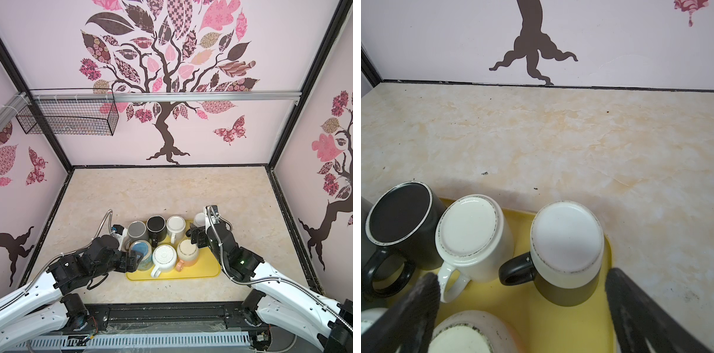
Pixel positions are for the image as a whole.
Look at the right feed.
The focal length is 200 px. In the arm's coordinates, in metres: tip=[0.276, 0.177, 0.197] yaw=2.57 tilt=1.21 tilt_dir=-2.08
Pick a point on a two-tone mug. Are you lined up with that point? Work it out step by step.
Two-tone mug: pixel (567, 241)
Where the gripper would land if lowered straight down: (544, 326)
Error right in the picture ≈ 0.032 m
Error up in the picture ≈ 0.048 m
Picture right, in the arm's axes = (cos(yaw), sin(yaw)) = (cos(2.57), sin(2.57)) = (-0.841, 0.541)
Picture up, in the arm's axes = (-sin(yaw), cos(yaw)) = (-0.541, -0.841)
Move = error right * picture right + error up * picture up = 0.032 * (-0.841, 0.541) + 0.048 * (-0.541, -0.841) = (-0.053, -0.023) m
Goal = tip + move = (0.276, 0.177) + (-0.053, -0.023) = (0.223, 0.154) m
Distance to move = sqrt((-0.053)^2 + (-0.023)^2) = 0.058 m
Lined up (within 0.02 m)? 0.058 >= 0.02, so no
